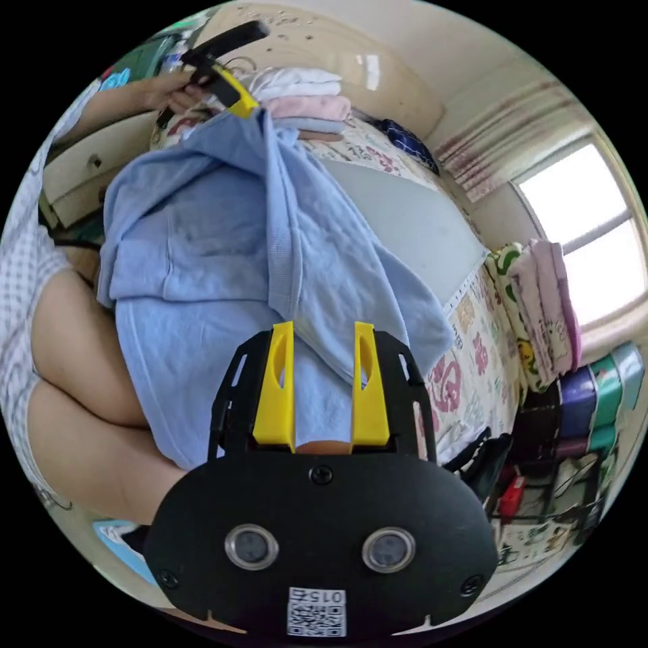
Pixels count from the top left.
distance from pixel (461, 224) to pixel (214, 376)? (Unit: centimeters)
About 157.0 cm.

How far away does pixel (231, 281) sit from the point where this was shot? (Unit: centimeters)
That's 23.0 cm.

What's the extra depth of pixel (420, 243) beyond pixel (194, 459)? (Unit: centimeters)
It's 34.7 cm deeper.

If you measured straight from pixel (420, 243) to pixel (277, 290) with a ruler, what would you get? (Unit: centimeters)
49.6 cm or so.

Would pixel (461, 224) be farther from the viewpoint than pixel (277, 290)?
Yes.

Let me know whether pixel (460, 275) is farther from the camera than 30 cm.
Yes.

